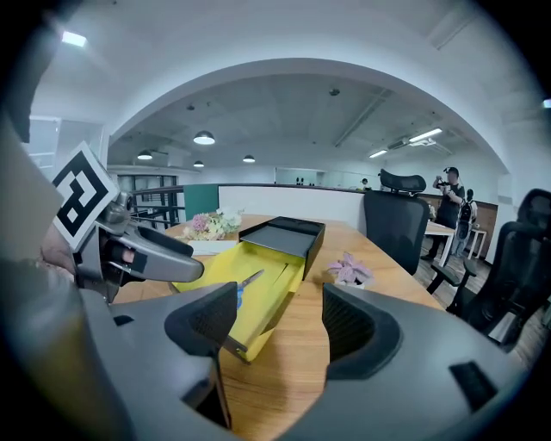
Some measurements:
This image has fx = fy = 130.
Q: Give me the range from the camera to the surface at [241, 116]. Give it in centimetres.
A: Approximately 314.6 centimetres.
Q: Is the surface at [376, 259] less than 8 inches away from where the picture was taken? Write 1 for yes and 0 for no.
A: 0
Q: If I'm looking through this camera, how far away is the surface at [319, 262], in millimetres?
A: I'd say 363 millimetres.
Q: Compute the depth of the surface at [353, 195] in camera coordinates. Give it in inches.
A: Roughly 31.4 inches from the viewpoint.
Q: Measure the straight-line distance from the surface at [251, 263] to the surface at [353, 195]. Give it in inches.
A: About 31.4 inches, straight-line.
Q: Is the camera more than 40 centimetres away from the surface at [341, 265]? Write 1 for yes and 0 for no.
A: 0
